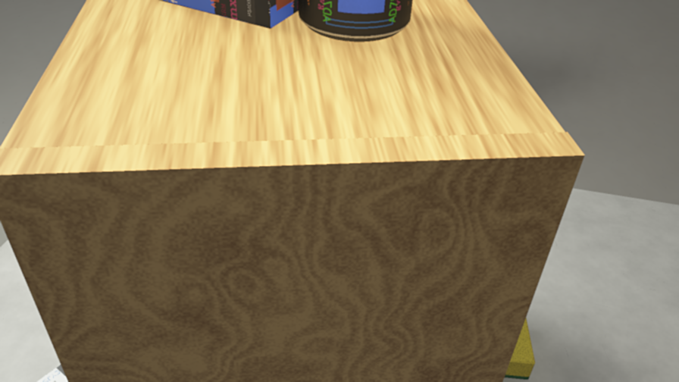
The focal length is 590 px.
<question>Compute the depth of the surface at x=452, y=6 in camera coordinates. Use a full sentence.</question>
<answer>The image puts the surface at x=452, y=6 at a depth of 0.376 m.</answer>
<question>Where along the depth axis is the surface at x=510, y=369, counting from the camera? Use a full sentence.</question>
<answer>From the lens, the surface at x=510, y=369 is about 0.784 m away.</answer>
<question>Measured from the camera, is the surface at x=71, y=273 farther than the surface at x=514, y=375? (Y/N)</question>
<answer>N</answer>
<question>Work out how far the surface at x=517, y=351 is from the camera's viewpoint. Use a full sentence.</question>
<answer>The surface at x=517, y=351 has a depth from the camera of 0.785 m.</answer>
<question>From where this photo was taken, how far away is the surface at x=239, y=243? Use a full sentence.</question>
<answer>The z-distance from the camera to the surface at x=239, y=243 is 0.258 m.</answer>
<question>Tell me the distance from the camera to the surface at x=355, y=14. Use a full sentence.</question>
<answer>From where the picture was taken, the surface at x=355, y=14 is about 0.315 m away.</answer>
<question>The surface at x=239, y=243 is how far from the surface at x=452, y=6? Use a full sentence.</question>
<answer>The surface at x=239, y=243 lies at a distance from the surface at x=452, y=6 of about 0.217 m.</answer>
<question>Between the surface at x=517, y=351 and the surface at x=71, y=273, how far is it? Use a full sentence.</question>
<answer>In the real scene, the surface at x=71, y=273 and the surface at x=517, y=351 are separated by 0.658 m, point to point.</answer>
